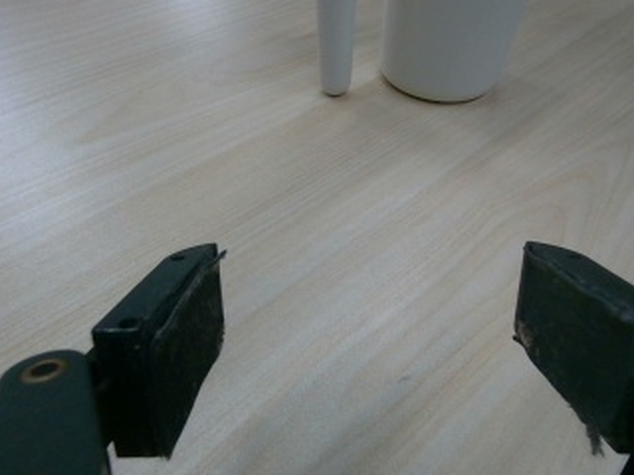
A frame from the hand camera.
Of the point at (157,319) and the point at (18,200), which sits deeper in the scene?
point at (18,200)
what is distance of the point at (470,388) to the camera
Measure in centimetres. Roughly is fine. Number only.
13
In terms of distance to the camera, which is greater: the point at (288,192) or the point at (458,424)?
point at (288,192)
I want to know how far the point at (470,388) is from the point at (157,319). Measure in centimetres. Roughly is fine. Number only.
10
the cup at (452,46) further than 15 centimeters from cam
Yes.
What depth would a depth sensor at the camera report for the point at (20,254) in centimetres? Roughly is fine. Number only.
17
How far is the point at (357,382) from where the picture was taken in centimetres? Roughly is fine. Number only.
13
